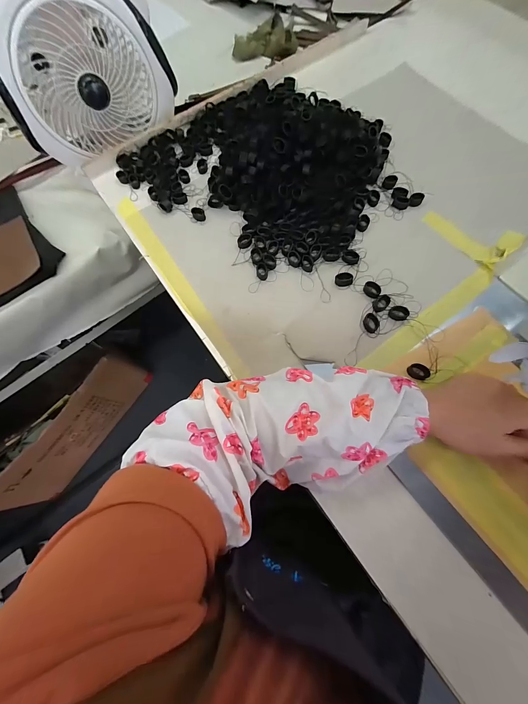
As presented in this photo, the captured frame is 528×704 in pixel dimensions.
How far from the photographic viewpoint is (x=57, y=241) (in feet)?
1.673

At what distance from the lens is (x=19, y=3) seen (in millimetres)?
357

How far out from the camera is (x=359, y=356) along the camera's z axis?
1.061 feet

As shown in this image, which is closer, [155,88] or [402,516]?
[402,516]

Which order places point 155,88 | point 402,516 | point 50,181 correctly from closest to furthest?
point 402,516
point 155,88
point 50,181

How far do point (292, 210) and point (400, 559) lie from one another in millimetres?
409

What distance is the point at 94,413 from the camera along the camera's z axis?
99.5cm

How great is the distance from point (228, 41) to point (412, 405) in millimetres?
936

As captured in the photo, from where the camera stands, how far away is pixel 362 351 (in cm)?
32.4

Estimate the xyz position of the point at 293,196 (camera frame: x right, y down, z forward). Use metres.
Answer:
(0.040, -0.208, 0.384)

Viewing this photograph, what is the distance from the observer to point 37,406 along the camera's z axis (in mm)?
1196

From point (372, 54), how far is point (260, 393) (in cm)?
65.3

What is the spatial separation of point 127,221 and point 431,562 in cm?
53.3

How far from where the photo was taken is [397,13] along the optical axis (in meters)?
0.543

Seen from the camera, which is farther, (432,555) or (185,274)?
(185,274)

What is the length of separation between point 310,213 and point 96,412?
0.979 meters

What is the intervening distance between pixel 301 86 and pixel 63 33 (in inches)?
13.71

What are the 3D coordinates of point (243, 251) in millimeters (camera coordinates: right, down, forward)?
(-27, -132, 378)

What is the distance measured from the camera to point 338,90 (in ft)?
1.614

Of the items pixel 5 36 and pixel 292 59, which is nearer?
pixel 5 36

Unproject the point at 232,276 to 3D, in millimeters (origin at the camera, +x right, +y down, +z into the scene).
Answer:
(-41, -97, 370)

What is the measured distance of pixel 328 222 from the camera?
381 millimetres

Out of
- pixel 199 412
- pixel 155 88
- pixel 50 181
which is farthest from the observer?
pixel 50 181
